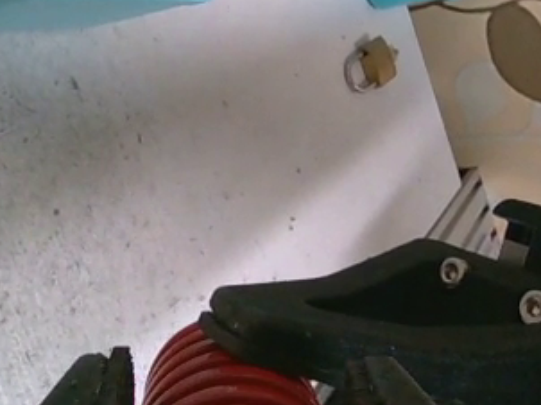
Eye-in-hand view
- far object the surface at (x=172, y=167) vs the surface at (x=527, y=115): The surface at (x=527, y=115).
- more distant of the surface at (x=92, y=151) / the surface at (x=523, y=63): The surface at (x=523, y=63).
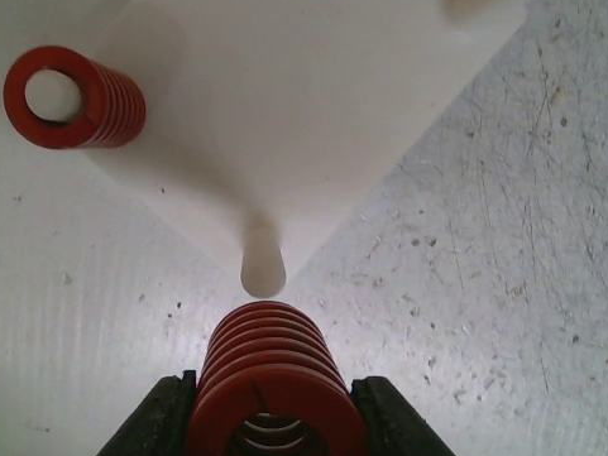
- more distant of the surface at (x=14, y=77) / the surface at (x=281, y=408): The surface at (x=14, y=77).
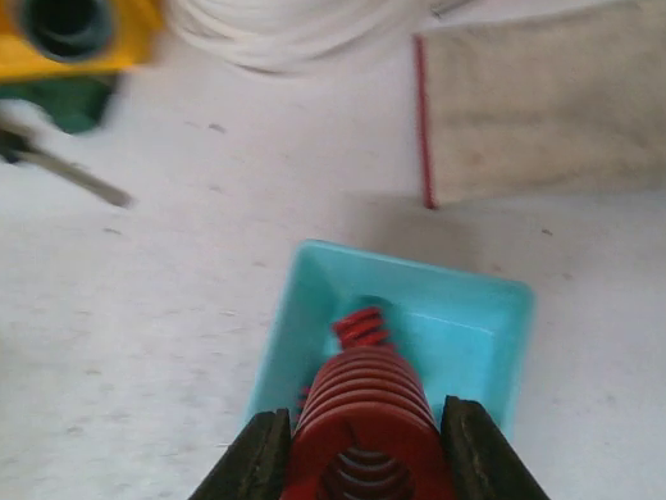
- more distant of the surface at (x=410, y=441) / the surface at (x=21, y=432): The surface at (x=21, y=432).
